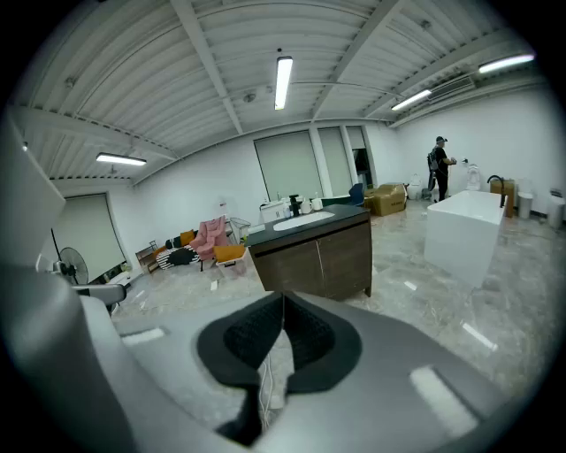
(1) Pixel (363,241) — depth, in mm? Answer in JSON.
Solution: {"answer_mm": 812}
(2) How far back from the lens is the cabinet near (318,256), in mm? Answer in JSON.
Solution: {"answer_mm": 787}
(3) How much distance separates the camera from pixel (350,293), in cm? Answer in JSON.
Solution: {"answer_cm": 90.4}
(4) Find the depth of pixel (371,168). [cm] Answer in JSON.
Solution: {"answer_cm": 372.0}
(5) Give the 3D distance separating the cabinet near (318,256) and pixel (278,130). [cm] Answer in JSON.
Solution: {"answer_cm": 373.4}
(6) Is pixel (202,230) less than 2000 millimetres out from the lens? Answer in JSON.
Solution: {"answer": false}
